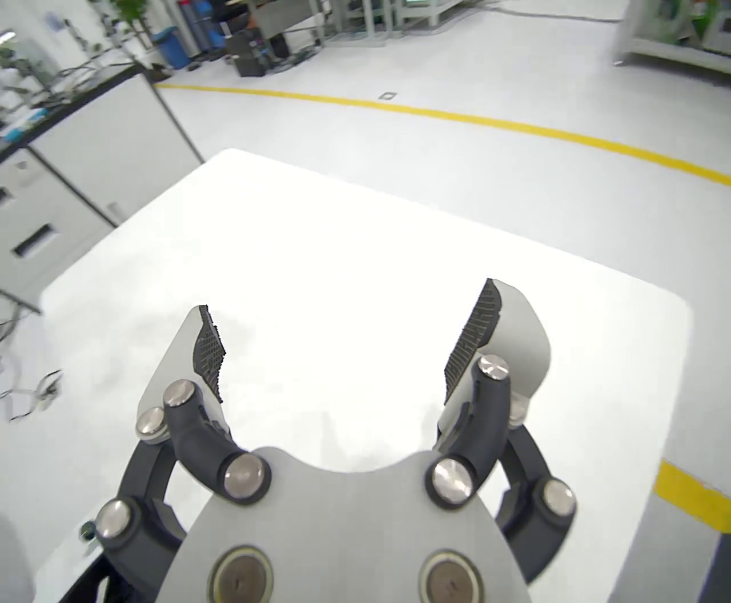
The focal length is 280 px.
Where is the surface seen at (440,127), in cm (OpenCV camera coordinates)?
(56.1, -109.2, 174.0)

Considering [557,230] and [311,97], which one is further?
[311,97]

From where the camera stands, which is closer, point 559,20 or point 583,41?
point 583,41

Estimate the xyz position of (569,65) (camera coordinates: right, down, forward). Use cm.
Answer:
(158.0, -168.5, 180.5)

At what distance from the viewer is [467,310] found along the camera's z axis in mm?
351

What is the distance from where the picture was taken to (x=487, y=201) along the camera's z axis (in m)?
1.326

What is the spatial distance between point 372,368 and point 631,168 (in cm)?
175.5

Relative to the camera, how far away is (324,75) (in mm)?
2692

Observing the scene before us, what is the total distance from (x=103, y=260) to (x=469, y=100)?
224.6cm

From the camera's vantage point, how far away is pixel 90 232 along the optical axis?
0.811m

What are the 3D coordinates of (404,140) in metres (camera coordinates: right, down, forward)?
(0.322, -1.014, 1.765)

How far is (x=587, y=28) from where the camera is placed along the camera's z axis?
2072mm

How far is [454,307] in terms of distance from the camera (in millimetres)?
358

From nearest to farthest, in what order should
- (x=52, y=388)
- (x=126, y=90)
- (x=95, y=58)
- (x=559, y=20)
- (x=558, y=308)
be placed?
(x=558, y=308) < (x=52, y=388) < (x=126, y=90) < (x=559, y=20) < (x=95, y=58)

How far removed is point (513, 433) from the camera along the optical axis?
8.4 cm

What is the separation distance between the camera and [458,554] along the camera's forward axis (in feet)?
0.154

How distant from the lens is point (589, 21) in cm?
212.9

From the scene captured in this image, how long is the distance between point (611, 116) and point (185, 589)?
2338 mm

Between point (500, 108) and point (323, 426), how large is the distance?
2.182m

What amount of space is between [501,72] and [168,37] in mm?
4845

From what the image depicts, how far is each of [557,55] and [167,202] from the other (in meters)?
2.893

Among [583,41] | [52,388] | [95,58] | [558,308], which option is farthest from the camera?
[95,58]

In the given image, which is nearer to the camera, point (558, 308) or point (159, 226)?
point (558, 308)
